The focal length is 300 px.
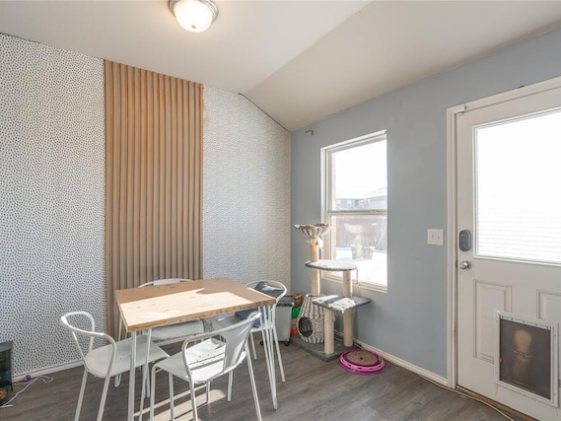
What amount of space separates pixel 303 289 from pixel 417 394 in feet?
5.72

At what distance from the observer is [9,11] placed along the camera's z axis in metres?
2.18

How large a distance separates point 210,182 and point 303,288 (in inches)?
66.3

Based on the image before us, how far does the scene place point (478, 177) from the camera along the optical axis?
2.16m

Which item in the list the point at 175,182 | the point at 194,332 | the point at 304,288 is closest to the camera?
the point at 194,332

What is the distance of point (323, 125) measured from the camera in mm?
3467

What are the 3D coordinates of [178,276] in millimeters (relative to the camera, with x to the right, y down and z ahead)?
(-1032, 673, 3126)

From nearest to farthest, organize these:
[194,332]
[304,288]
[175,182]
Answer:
[194,332], [175,182], [304,288]

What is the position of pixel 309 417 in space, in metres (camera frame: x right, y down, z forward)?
(0.19, 1.34, 1.98)

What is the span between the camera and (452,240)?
2.27 meters

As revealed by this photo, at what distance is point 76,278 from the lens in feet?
8.73

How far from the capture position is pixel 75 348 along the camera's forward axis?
2672 mm

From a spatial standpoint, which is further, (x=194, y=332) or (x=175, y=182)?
(x=175, y=182)

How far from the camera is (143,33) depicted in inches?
94.9

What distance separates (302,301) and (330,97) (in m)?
2.27

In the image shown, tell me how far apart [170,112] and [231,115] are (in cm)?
69

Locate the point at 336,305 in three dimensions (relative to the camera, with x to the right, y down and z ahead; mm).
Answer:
(501, 839, 2696)

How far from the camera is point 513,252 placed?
1.99 m

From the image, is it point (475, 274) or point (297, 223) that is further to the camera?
point (297, 223)

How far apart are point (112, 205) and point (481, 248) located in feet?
9.99

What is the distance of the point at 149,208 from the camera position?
2965 millimetres

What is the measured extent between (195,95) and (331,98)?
4.70 ft

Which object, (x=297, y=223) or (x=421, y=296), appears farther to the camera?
(x=297, y=223)
